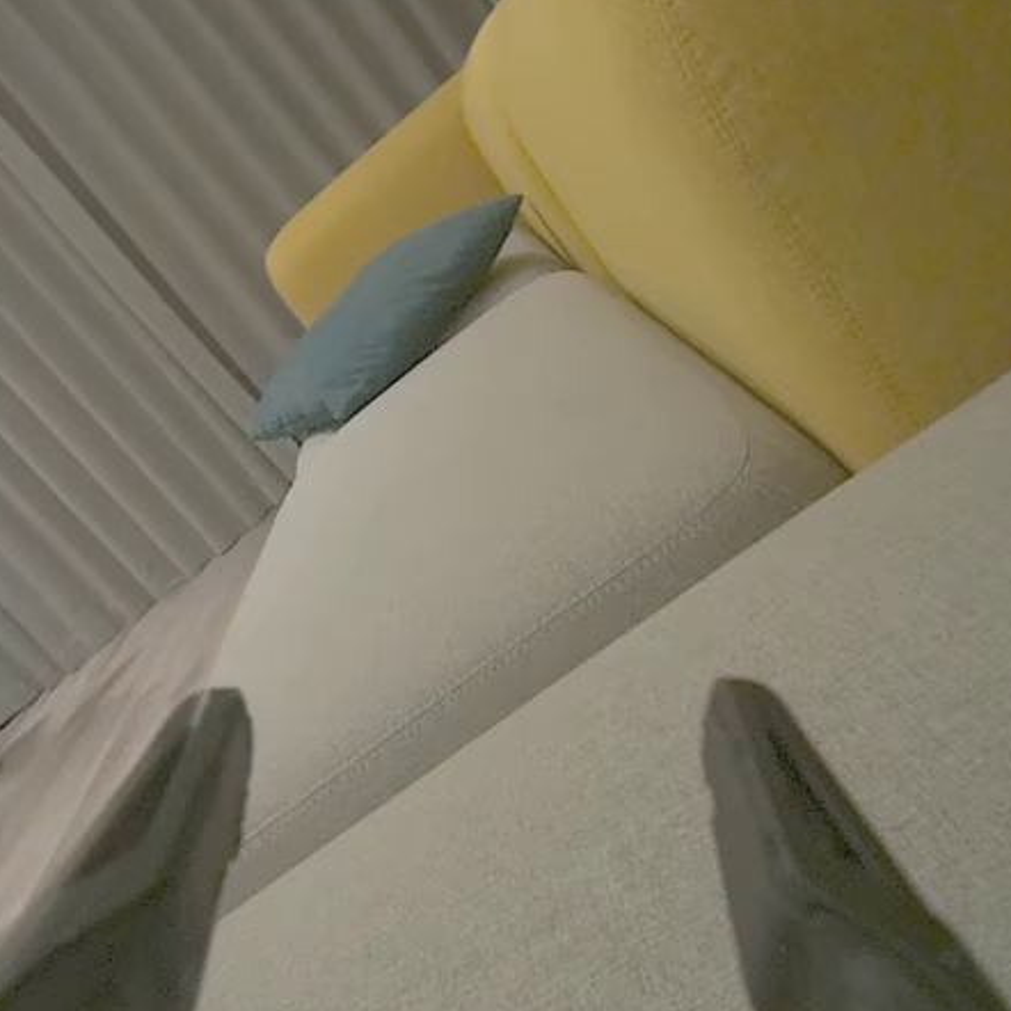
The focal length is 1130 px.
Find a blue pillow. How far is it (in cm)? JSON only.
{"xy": [373, 337], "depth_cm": 173.4}
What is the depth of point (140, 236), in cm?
365.0
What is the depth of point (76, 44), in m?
3.438
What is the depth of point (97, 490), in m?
3.952
